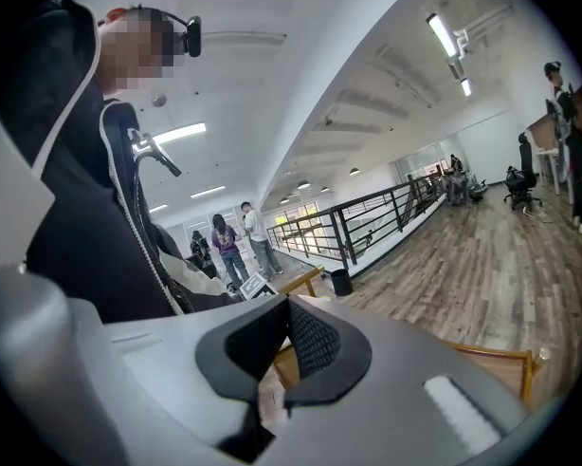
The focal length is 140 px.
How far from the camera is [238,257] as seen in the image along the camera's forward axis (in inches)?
102.39

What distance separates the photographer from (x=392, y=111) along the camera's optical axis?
10.822 ft

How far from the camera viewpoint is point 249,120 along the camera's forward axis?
2726 millimetres

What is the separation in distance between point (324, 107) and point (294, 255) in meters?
3.219

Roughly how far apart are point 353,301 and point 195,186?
20.257 ft

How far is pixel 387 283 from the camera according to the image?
4.694 feet

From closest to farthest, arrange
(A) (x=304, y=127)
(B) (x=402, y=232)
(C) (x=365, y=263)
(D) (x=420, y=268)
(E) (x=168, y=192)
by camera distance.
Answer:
(D) (x=420, y=268)
(A) (x=304, y=127)
(C) (x=365, y=263)
(B) (x=402, y=232)
(E) (x=168, y=192)

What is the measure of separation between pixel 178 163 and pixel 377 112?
21.280ft

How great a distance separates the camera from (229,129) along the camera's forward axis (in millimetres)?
2820

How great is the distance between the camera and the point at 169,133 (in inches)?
55.15

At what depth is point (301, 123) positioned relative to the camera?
156.8 centimetres

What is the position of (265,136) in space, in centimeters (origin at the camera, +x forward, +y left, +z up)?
(289.8, 58.7, 224.8)

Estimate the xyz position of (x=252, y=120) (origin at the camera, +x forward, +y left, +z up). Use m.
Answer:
(2.757, 0.911, 2.657)

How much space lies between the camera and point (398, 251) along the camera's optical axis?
1.984 meters

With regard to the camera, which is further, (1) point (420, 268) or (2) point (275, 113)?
(2) point (275, 113)

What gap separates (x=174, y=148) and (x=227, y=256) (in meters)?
3.039

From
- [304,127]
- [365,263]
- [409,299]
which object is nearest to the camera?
[409,299]

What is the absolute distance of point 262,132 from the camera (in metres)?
2.954

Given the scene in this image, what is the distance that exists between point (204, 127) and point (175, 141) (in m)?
1.677

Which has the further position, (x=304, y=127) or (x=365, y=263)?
(x=365, y=263)

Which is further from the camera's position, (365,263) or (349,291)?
(365,263)

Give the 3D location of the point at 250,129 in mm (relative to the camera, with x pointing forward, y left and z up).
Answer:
(3078, 1036, 2636)

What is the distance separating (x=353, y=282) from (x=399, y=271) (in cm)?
60.3
